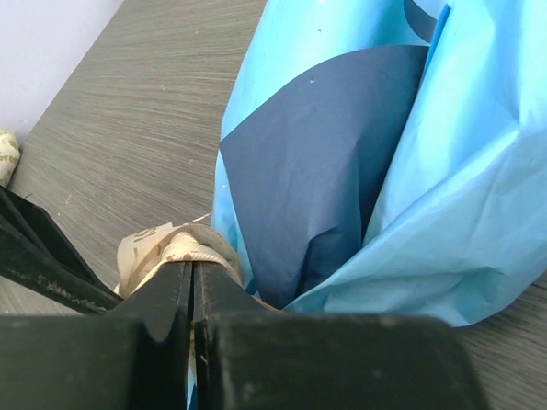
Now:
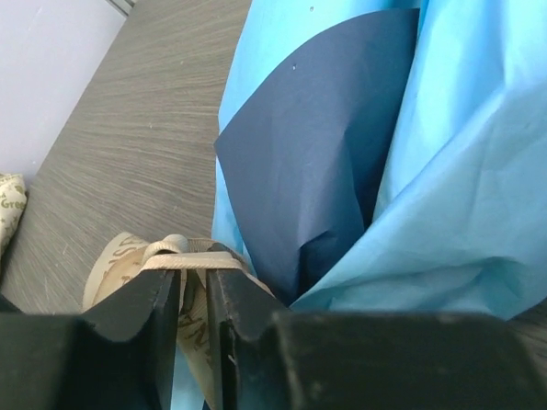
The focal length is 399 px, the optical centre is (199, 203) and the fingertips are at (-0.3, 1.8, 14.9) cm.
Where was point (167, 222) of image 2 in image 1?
[183, 173]
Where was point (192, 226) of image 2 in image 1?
[210, 176]
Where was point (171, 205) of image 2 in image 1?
[187, 158]
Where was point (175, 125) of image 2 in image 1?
[190, 88]
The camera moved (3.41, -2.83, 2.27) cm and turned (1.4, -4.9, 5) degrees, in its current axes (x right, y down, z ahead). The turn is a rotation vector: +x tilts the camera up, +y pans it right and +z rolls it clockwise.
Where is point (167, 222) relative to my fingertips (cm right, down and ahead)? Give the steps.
Same point in image 1: (183, 173)
Lens distortion: small
With the camera's turn undone = (183, 173) rotated by (-1.4, 4.9, -5) degrees = (215, 183)
Shift in x = 215 - 167 = 48 px
Pixels from centre = 215 - 199 = 16 px
Depth = (focal length × move right - pixels from centre × move ahead) / shift = (399 × 3.41 - 16 × 2.27) / 48 = (1360.59 - 36.32) / 48 = 1324.27 / 48 = 27.6 cm
Right of the camera = (x - centre x) × depth / focal length = (167 - 199) × 27.6 / 399 = -2.2 cm
Down from the camera = (y - centre y) × depth / focal length = (222 - 203) × 27.6 / 399 = 1.3 cm
From the fingertips = (right, down, depth) - fingertips = (-2.2, 1.3, 27.6) - (-0.3, 1.8, 14.9) = (-1.9, -0.5, 12.7) cm
Between the fingers? no
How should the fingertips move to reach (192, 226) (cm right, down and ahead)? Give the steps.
Same point in image 1: (210, 176)
Lens distortion: small
With the camera's turn undone = (210, 176) rotated by (-1.4, 4.9, -5) degrees = (242, 183)
Shift in x = 242 - 192 = 50 px
Pixels from centre = 242 - 199 = 43 px
Depth = (focal length × move right - pixels from centre × move ahead) / shift = (399 × 3.41 - 43 × 2.27) / 50 = (1360.59 - 97.61) / 50 = 1262.98 / 50 = 25.3 cm
Right of the camera = (x - centre x) × depth / focal length = (192 - 199) × 25.3 / 399 = -0.4 cm
Down from the camera = (y - centre y) × depth / focal length = (226 - 203) × 25.3 / 399 = 1.5 cm
From the fingertips = (right, down, depth) - fingertips = (-0.4, 1.5, 25.3) - (-0.3, 1.8, 14.9) = (-0.1, -0.3, 10.4) cm
Between the fingers? no
